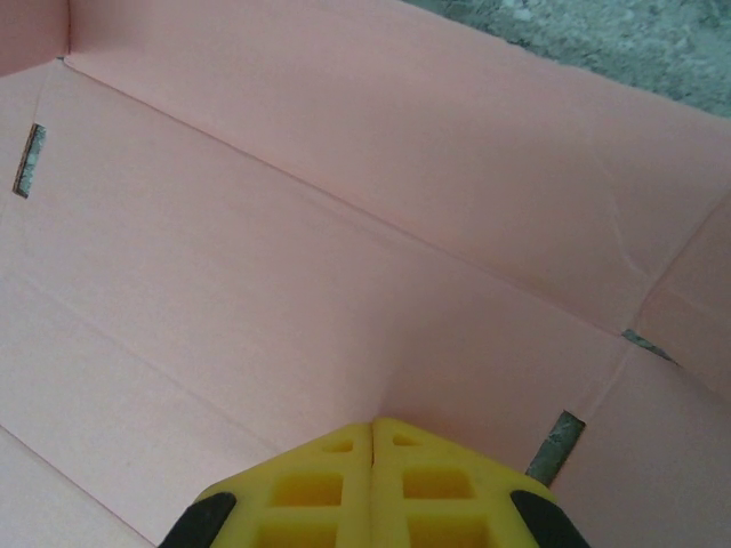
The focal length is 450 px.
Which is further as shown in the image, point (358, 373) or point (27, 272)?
point (27, 272)

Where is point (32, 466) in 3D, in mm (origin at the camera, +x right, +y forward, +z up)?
(-95, 126, -55)

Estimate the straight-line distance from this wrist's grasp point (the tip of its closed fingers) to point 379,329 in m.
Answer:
0.02

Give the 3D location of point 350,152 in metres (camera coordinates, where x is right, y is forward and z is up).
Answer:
(-0.004, 0.095, 0.026)

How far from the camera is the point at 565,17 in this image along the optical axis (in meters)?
0.08

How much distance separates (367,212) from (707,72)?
0.216ft

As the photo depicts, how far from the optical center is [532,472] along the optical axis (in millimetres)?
89

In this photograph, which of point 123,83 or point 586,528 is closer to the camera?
point 586,528

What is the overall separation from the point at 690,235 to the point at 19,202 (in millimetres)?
160

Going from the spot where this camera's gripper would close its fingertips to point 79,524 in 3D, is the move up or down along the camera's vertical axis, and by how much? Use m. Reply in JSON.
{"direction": "down", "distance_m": 0.034}

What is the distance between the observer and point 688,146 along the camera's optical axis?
78mm

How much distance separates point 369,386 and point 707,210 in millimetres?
72

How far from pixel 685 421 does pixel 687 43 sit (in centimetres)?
6.8

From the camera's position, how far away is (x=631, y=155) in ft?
0.27

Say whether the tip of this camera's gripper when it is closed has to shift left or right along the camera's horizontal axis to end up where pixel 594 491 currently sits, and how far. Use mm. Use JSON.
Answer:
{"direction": "right", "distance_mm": 43}

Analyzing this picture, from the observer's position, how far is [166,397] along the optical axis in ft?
0.37

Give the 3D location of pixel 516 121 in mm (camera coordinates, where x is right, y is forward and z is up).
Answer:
(29, 86, 30)

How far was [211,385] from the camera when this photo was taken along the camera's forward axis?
10.8 centimetres

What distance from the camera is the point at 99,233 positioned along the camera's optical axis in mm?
115

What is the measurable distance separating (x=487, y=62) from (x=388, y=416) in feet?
0.25

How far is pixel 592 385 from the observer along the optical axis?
0.09 metres

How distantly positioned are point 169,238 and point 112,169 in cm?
2.4

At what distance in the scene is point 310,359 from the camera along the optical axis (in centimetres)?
10.1

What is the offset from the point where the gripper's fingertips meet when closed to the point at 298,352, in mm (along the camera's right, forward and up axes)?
(-17, 8, 18)
